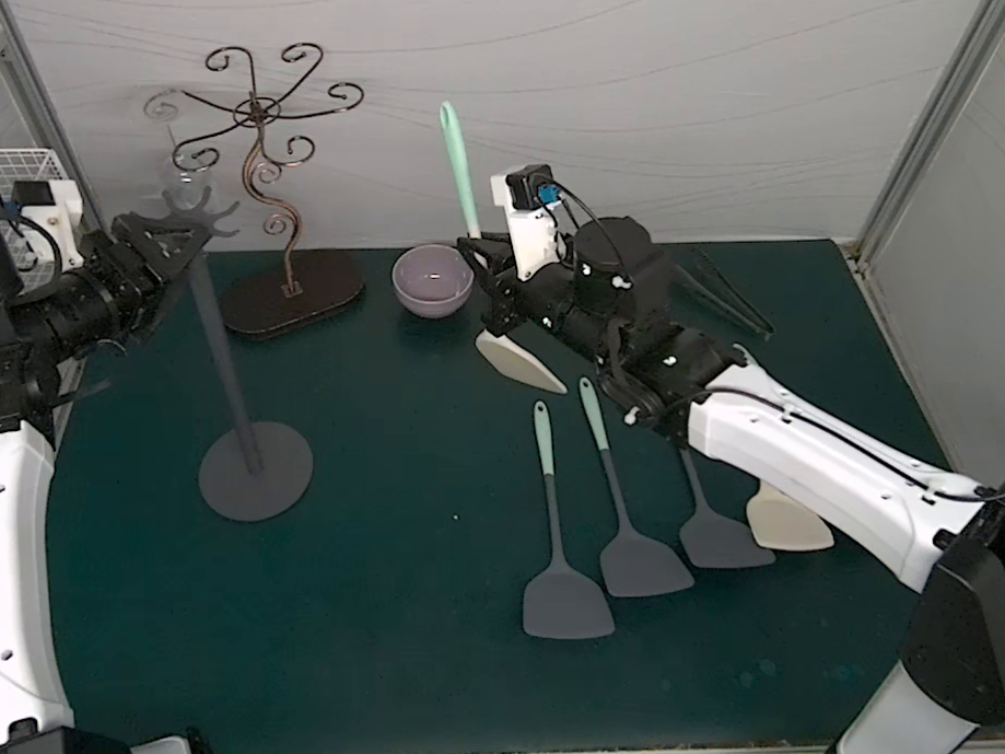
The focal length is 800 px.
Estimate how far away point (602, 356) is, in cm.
63.6
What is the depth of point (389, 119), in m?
1.137
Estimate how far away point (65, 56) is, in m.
1.008
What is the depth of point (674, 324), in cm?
63.7
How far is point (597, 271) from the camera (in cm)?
58.5
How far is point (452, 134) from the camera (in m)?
0.707
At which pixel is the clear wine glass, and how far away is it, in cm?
(163, 105), 93.7 cm
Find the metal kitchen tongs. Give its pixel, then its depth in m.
(766, 328), 1.143 m
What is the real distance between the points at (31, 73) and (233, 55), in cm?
25.5
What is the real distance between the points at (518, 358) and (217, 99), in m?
0.501
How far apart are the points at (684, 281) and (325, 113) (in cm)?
59.1
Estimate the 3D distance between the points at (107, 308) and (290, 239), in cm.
49.7
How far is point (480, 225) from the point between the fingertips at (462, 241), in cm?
2.7
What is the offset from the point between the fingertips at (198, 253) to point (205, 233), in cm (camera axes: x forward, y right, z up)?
-3.3, 1.6, 1.3
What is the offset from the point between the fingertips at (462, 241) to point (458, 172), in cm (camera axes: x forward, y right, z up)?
-4.3, -0.3, 5.8
